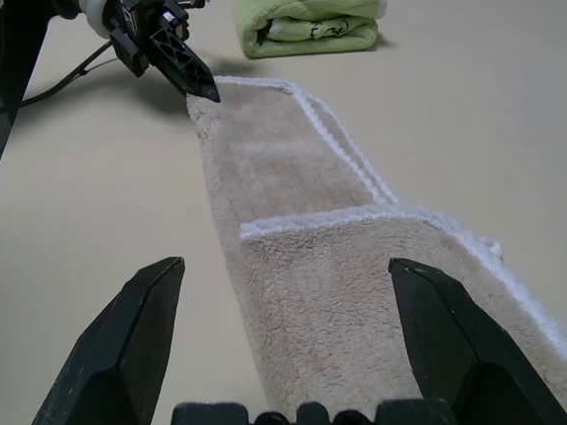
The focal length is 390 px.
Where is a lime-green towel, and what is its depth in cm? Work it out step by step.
Position in the image: (273, 27)
Opposite edges: (237, 28), (377, 28)
Span in the image = 377 - 237 = 140 px
Physical span ≈ 17.0 cm
Depth = focal length * physical span / span in the image = 390 * 17.0 / 140 = 47.4 cm
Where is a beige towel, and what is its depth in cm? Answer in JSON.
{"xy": [312, 225], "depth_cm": 24.8}
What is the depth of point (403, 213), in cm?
25.8
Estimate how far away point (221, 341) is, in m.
0.212
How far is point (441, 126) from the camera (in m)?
0.357
